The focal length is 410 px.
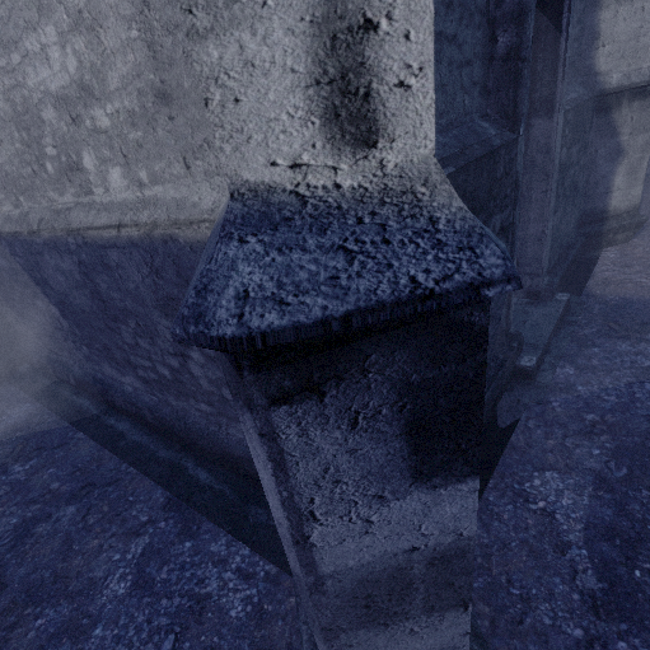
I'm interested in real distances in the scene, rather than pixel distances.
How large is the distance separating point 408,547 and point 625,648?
192cm

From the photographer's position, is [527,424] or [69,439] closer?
[527,424]

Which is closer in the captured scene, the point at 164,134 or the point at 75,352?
the point at 164,134

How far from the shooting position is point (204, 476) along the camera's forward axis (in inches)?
150

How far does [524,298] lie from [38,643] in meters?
6.19

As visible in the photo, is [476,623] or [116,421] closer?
[476,623]

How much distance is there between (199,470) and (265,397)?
11.0ft

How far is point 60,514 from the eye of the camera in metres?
3.70

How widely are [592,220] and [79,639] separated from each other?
28.2ft

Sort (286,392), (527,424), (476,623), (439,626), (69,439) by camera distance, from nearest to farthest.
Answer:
(286,392) < (439,626) < (476,623) < (527,424) < (69,439)

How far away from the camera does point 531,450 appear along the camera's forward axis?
3.57m

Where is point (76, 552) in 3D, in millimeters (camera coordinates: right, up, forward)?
(-2152, -1976, 3278)

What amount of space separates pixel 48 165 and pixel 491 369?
14.2 ft

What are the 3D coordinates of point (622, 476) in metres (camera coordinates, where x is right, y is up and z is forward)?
(2.31, -1.19, 3.21)

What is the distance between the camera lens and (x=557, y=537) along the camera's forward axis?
283 centimetres

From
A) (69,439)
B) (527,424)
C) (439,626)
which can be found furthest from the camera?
(69,439)

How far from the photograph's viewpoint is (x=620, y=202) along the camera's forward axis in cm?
715

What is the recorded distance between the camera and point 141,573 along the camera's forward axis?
3.02 meters

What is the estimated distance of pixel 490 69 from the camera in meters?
3.49

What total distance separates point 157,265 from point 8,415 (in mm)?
4672

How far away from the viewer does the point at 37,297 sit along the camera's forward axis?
489 centimetres

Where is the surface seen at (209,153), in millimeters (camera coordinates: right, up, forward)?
(-633, 922, 2259)

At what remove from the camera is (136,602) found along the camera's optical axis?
9.23 ft
